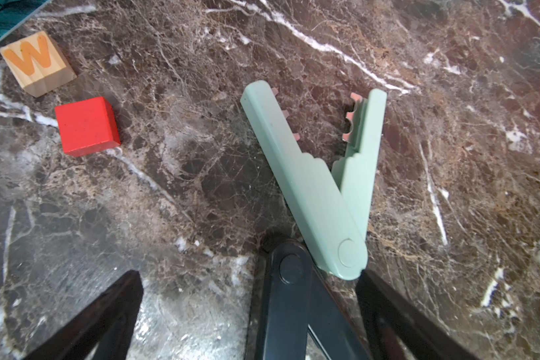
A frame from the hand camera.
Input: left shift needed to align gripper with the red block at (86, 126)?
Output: Yes.
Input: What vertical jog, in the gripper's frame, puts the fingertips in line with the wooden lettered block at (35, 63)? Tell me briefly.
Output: Shift 2.8 inches up.
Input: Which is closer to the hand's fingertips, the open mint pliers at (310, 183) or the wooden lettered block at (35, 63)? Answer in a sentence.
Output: Of the open mint pliers at (310, 183) and the wooden lettered block at (35, 63), the manipulator's fingertips sit nearer to the open mint pliers.
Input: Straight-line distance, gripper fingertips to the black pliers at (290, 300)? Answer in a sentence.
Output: The gap from the gripper tips to the black pliers at (290, 300) is around 2.2 inches.
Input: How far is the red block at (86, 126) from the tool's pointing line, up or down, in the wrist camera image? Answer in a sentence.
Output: To line the gripper up with the red block at (86, 126) in its own frame, it must move 1.5 inches up.
